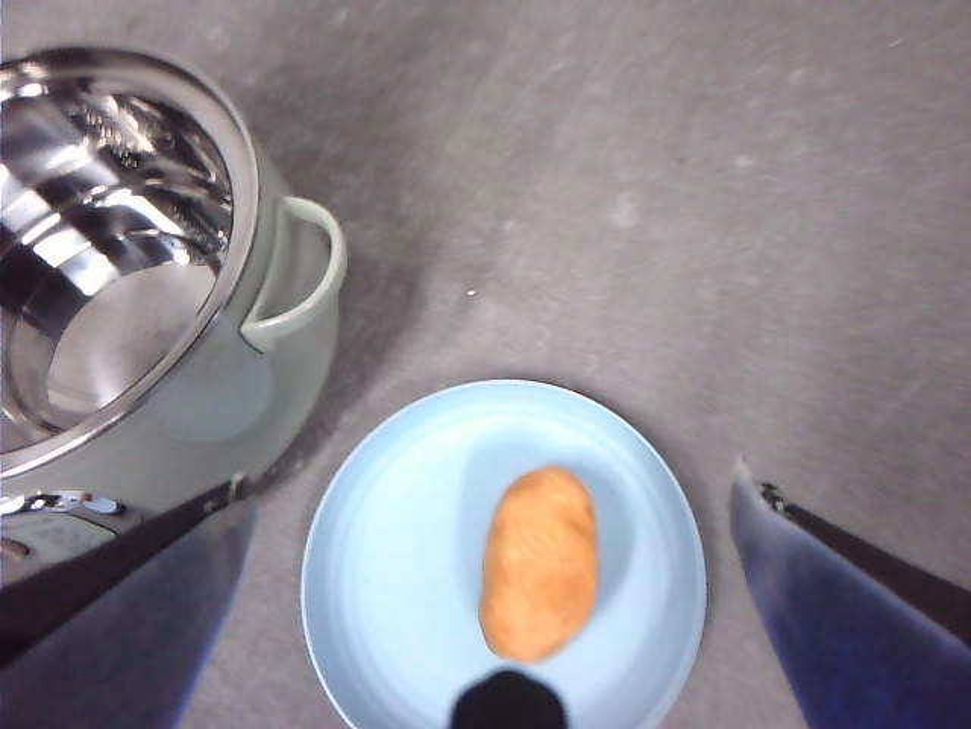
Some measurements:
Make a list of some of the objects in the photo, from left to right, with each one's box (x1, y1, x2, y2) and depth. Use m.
- stainless steel pot: [0, 49, 346, 513], 0.425 m
- silver metal lid: [0, 49, 258, 475], 0.393 m
- light blue plate: [302, 381, 705, 729], 0.361 m

